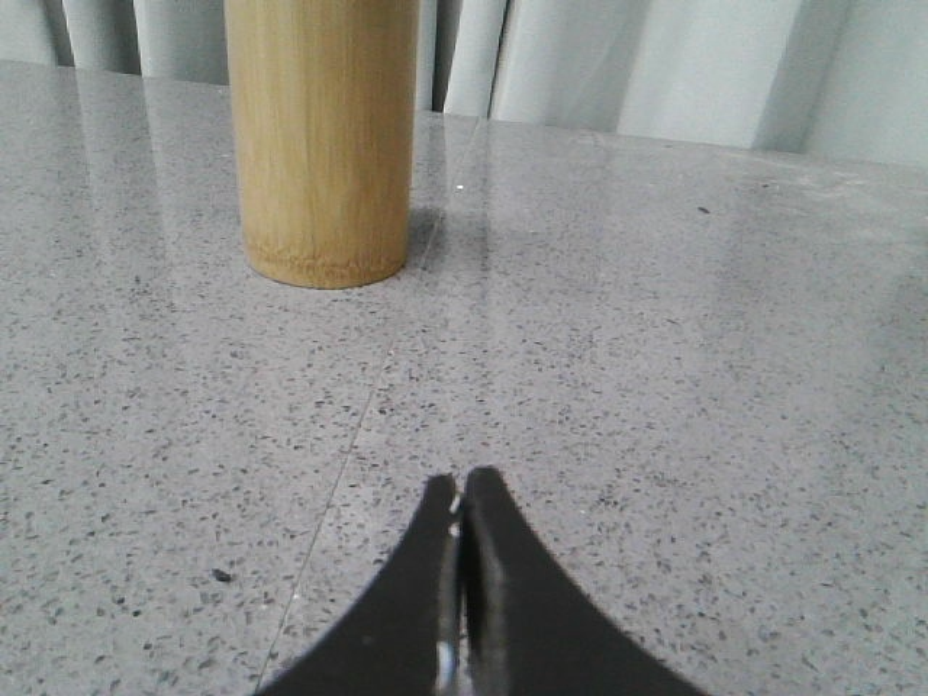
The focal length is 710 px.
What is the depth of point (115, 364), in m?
0.259
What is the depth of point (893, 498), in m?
0.233
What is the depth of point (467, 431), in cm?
24.3
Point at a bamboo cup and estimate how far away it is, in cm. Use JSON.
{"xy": [321, 68], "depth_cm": 27.9}
